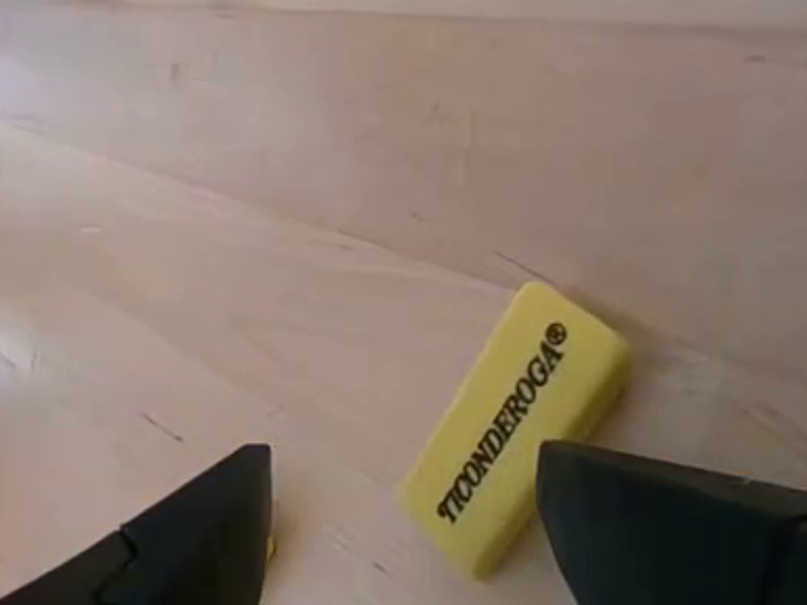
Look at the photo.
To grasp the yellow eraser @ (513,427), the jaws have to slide right.
